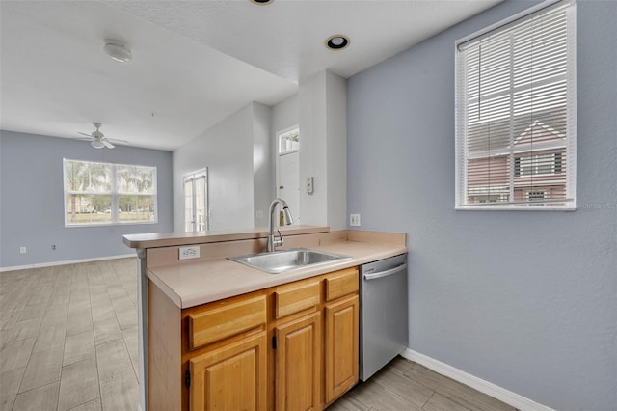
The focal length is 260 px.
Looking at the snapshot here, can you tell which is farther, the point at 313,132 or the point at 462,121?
the point at 313,132

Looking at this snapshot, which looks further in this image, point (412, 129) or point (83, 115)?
point (83, 115)

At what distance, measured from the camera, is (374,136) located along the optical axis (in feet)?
7.80

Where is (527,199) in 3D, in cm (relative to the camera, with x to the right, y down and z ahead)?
(132, -4, 158)

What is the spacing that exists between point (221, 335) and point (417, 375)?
5.18ft

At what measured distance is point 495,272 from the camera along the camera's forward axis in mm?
1701

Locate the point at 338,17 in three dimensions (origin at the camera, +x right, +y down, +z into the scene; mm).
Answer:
(204, -1262, 1769)

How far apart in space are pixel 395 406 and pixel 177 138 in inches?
245

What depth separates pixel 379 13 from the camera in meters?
1.74

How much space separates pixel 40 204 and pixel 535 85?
806 centimetres

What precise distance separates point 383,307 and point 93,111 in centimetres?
518

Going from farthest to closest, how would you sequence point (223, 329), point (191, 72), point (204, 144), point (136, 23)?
point (204, 144) → point (191, 72) → point (136, 23) → point (223, 329)

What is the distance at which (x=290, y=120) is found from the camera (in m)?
3.89

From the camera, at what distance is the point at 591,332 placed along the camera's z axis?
54.0 inches

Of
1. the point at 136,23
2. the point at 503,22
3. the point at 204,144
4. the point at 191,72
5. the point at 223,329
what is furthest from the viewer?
the point at 204,144

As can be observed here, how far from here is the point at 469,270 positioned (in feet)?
5.96

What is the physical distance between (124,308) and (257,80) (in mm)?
3318

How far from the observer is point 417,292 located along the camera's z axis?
2.10 metres

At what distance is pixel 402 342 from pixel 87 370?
2466 millimetres

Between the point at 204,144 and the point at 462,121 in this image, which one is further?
the point at 204,144

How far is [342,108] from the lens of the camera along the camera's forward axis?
2.60 m

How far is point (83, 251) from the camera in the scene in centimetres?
597

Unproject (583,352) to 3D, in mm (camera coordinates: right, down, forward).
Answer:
(1463, 782, 1396)
